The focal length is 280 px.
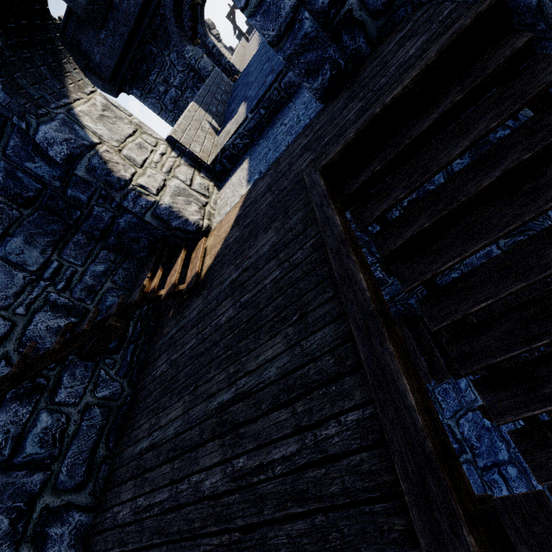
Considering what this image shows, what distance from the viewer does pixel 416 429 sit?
1.13 m

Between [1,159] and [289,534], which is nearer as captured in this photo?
[289,534]

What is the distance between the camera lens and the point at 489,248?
6125 millimetres

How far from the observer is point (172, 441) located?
2.65 metres

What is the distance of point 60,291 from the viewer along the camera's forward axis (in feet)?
14.2

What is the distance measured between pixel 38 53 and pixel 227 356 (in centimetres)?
561

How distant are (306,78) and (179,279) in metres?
3.88

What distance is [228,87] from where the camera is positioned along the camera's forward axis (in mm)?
12773

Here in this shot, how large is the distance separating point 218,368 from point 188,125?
6.57 meters

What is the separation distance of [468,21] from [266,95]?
4.11 meters

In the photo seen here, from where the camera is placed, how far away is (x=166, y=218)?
485cm

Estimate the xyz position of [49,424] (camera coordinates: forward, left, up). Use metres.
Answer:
(3.35, 2.75, -1.81)

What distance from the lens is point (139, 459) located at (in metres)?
3.00

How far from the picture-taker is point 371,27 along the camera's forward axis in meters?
3.46

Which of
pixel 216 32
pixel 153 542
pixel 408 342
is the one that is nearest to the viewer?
pixel 153 542

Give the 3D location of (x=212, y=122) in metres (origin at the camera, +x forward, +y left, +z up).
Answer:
(8.38, 1.92, 4.65)

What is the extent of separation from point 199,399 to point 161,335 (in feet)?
7.17

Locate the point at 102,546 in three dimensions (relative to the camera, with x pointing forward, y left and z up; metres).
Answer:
(2.70, 1.70, -2.65)

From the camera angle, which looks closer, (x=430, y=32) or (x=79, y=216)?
(x=430, y=32)

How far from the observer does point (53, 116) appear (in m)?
4.07

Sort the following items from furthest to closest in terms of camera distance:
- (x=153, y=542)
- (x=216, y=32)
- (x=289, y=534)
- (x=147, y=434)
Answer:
(x=216, y=32) > (x=147, y=434) > (x=153, y=542) > (x=289, y=534)

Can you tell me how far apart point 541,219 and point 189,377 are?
667 cm

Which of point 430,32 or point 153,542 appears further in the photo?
point 430,32
